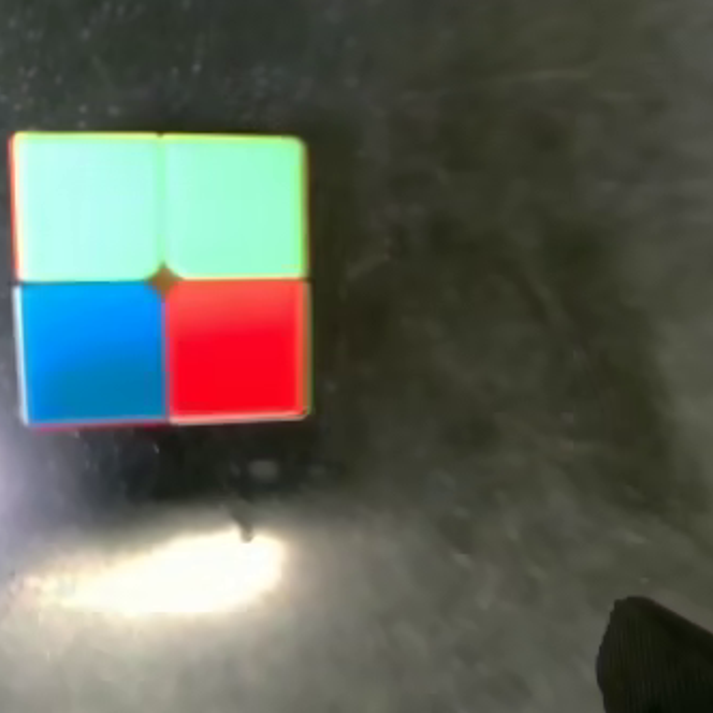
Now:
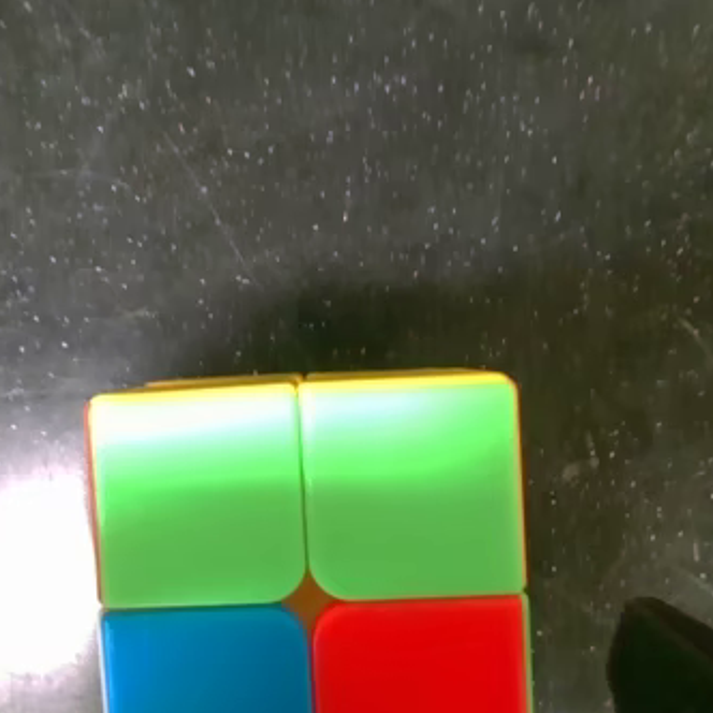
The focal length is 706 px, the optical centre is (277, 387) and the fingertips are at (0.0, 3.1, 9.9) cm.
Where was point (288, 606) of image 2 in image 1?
[148, 284]
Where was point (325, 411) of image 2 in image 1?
[179, 154]
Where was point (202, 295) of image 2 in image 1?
[82, 118]
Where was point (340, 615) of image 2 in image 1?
[183, 288]
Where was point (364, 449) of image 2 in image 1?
[203, 181]
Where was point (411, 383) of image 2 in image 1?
[236, 139]
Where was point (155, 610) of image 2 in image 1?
[57, 284]
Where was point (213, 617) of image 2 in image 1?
[98, 289]
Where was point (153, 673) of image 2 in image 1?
[56, 328]
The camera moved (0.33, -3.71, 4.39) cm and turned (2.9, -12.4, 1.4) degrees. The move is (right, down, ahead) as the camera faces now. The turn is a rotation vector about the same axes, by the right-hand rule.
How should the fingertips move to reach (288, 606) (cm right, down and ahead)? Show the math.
Same point in image 1: (148, 284)
Lens distortion: small
With the camera's turn undone = (148, 284) rotated by (-2.9, 12.4, -1.4) degrees = (301, 323)
Shift in y = 323 − 606 = -283 px
Pixels from centre = 323 − 387 = -64 px
Depth = (focal length × move down − pixels from centre × move ahead) ÷ shift = (706 × (-3.71) − (-64) × 4.39) ÷ (-283) = (-2619.26 − (-280.96)) ÷ (-283) = -2338.3 ÷ (-283) = 8.3 cm
Right of the camera = (x − centre x) × depth ÷ focal length = (288 − 277) × 8.3 ÷ 706 = 0.1 cm
Down from the camera = (y − centre y) × depth ÷ focal length = (606 − 387) × 8.3 ÷ 706 = 2.6 cm
From the fingertips = (right, down, depth) − fingertips = (0.1, 2.6, 8.3) − (0.0, 3.1, 9.9) = (0.1, -0.5, -1.6) cm
Between the fingers? maybe
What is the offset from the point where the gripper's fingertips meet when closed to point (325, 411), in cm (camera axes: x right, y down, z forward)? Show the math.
Same point in image 1: (179, 154)
Lens distortion: small
With the camera's turn undone = (179, 154) rotated by (-2.9, 12.4, -1.4) degrees = (328, 195)
Shift in y = 195 − 411 = -216 px
Pixels from centre = 195 − 387 = -192 px
Depth = (focal length × move down − pixels from centre × move ahead) ÷ shift = (706 × (-3.71) − (-192) × 4.39) ÷ (-216) = (-2619.26 − (-842.88)) ÷ (-216) = -1776.38 ÷ (-216) = 8.2 cm
Right of the camera = (x − centre x) × depth ÷ focal length = (325 − 277) × 8.2 ÷ 706 = 0.6 cm
Down from the camera = (y − centre y) × depth ÷ focal length = (411 − 387) × 8.2 ÷ 706 = 0.3 cm
From the fingertips = (right, down, depth) − fingertips = (0.6, 0.3, 8.2) − (0.0, 3.1, 9.9) = (0.6, -2.8, -1.7) cm
Between the fingers? no
